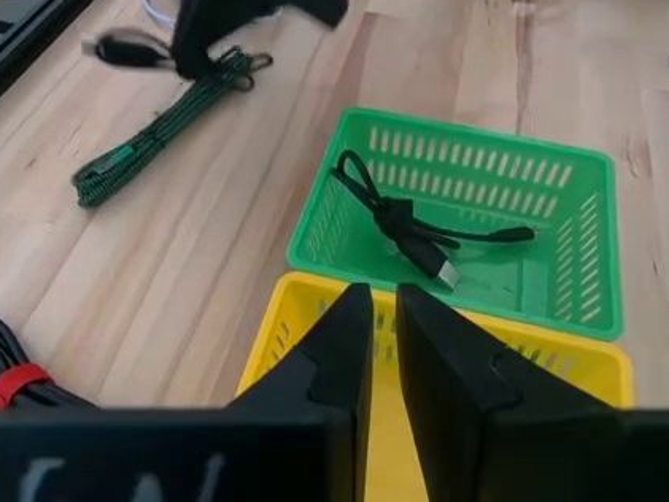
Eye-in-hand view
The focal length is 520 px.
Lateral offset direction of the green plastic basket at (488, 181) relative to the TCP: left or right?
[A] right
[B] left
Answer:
[A] right
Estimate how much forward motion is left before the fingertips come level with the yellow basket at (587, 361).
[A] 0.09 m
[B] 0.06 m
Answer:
[A] 0.09 m
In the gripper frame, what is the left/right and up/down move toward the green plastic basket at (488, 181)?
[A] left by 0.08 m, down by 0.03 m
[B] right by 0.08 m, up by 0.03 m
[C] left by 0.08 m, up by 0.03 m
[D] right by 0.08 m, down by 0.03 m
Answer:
[D] right by 0.08 m, down by 0.03 m
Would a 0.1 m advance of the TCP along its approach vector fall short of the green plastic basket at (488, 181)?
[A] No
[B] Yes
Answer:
[B] Yes
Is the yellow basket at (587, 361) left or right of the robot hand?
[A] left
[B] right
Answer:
[B] right
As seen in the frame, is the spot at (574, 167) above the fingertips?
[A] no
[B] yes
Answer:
[B] yes
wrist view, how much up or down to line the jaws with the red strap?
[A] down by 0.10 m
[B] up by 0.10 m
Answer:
[A] down by 0.10 m
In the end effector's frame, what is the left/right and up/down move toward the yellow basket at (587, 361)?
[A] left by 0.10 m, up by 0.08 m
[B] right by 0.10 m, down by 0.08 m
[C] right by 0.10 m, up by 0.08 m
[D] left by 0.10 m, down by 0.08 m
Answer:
[B] right by 0.10 m, down by 0.08 m
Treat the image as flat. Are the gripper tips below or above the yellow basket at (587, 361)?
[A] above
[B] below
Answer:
[A] above
